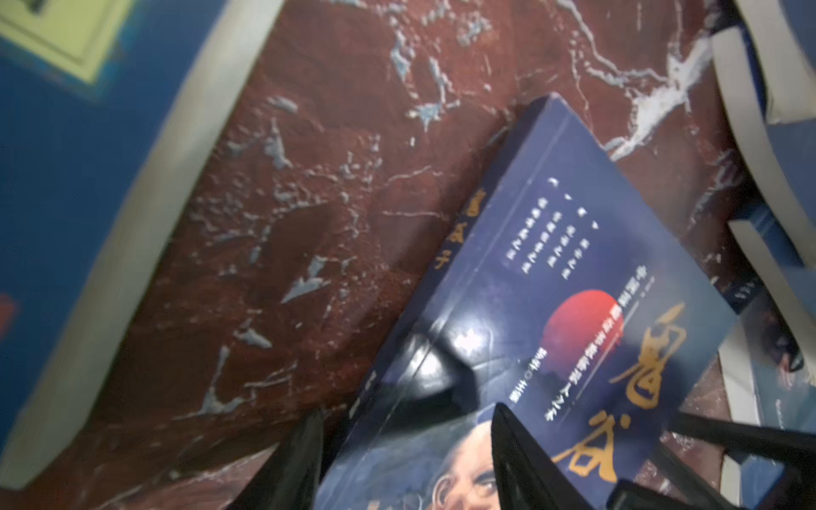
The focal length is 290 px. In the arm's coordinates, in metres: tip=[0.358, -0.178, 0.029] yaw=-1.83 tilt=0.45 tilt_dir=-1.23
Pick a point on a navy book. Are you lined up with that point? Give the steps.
Navy book: at (573, 321)
Where the gripper would land: (407, 415)
Error right in the picture ≈ 0.064 m
Error up in the picture ≈ 0.024 m
Picture right, in the arm's axes = (cos(yaw), sin(yaw)) = (cos(-1.83), sin(-1.83)) = (-0.256, -0.967)
Picture up, in the arm's axes = (-sin(yaw), cos(yaw)) = (0.967, -0.256)
Move = error right × picture right + error up × picture up = 0.064 × (-0.256, -0.967) + 0.024 × (0.967, -0.256) = (0.007, -0.068) m
Target = tip + move = (0.358, -0.178) + (0.007, -0.068) = (0.365, -0.246) m
Distance to move = √(0.007² + (-0.068)²) = 0.068 m
Lined up (within 0.02 m)? 0.068 ≥ 0.02, so no
